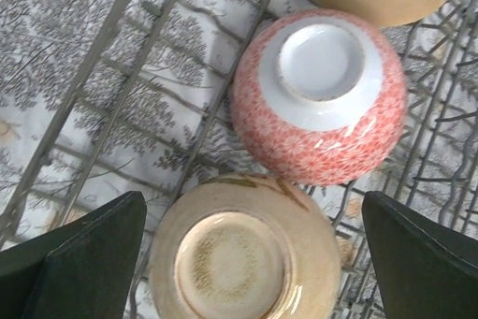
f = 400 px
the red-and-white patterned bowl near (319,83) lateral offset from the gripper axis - 33 millimeters to the right
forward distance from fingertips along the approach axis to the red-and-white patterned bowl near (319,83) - 82 millimeters
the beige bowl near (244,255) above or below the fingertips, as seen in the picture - below
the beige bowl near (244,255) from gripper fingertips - 61 millimeters
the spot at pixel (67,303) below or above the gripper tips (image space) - below
